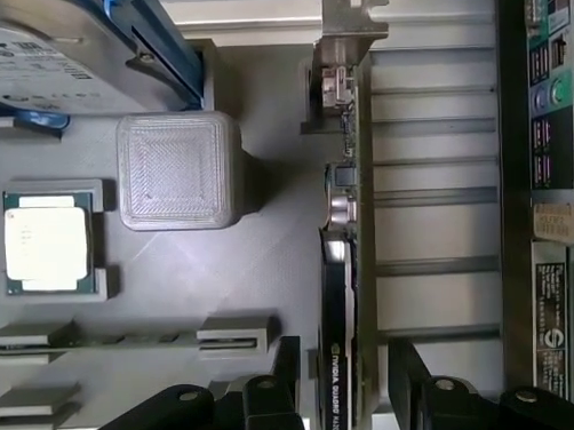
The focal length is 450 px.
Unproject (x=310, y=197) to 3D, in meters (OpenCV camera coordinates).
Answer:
(0.013, -0.010, 0.247)

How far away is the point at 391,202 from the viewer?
0.251 metres

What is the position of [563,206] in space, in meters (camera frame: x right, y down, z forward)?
(0.127, -0.004, 0.199)

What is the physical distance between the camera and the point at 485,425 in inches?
3.60

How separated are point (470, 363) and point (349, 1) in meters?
0.212

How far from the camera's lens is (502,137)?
0.745 ft

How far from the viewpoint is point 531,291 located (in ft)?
0.758

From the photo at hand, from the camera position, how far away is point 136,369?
255mm

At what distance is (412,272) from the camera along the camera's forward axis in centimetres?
25.2

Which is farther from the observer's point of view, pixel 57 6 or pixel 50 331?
pixel 50 331

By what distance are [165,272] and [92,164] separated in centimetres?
7.1

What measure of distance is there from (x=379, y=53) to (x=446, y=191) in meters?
0.086

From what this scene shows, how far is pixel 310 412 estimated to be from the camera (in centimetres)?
25.1

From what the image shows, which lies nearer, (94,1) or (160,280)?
(94,1)

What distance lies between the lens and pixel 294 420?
9.3 centimetres

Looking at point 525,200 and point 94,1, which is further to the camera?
point 525,200

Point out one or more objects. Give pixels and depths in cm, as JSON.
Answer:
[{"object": "hard drive", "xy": [40, 13], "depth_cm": 12.3}, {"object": "processor chip", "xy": [52, 243], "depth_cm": 23.9}, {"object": "memory stick", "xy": [120, 335], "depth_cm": 25.4}, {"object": "grey ribbed block", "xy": [177, 172], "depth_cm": 11.0}]

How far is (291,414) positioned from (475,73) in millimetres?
219
